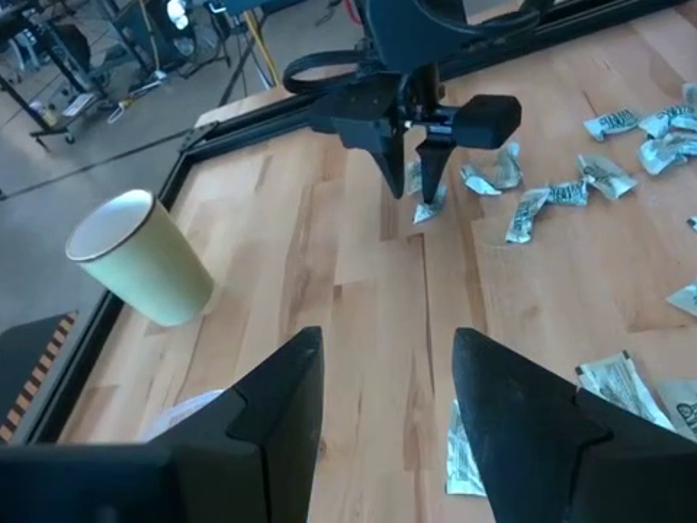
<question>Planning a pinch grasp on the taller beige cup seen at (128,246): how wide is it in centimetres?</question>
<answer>8.3 centimetres.</answer>
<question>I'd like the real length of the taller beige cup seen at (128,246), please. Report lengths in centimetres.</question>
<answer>13.9 centimetres.</answer>
